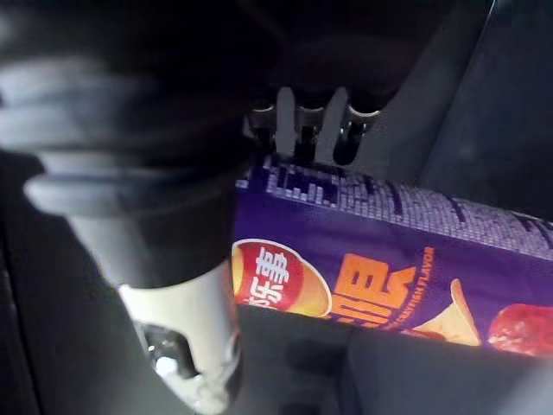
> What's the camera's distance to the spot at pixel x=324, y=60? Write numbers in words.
three inches
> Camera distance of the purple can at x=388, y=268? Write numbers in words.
four inches
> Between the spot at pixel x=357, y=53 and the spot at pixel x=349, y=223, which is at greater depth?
the spot at pixel x=349, y=223
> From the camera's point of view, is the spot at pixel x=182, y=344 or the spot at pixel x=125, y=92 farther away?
the spot at pixel x=182, y=344
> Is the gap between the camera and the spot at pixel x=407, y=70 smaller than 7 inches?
yes
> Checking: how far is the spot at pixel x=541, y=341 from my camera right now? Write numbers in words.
four inches
